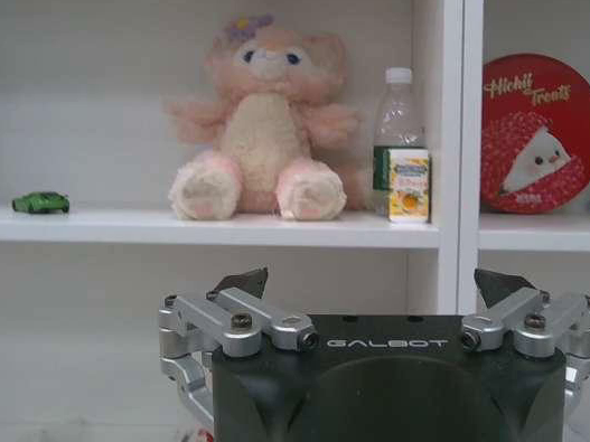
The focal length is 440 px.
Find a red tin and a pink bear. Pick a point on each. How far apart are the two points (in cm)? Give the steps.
Red tin: at (543, 134), depth: about 58.7 cm
Pink bear: at (268, 129), depth: about 54.0 cm
Difference in the image plane: about 36.1 cm
Depth difference = 58.7 - 54.0 = 4.7 cm
Straight-line distance = sqrt(difference in the image plane^2 + depth difference^2) = sqrt(36.1^2 + 4.7^2) = 36.4 cm
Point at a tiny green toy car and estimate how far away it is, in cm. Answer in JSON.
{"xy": [41, 200], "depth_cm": 49.1}
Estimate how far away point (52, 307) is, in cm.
67.0
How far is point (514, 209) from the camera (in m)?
0.587
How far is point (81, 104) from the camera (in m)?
0.663
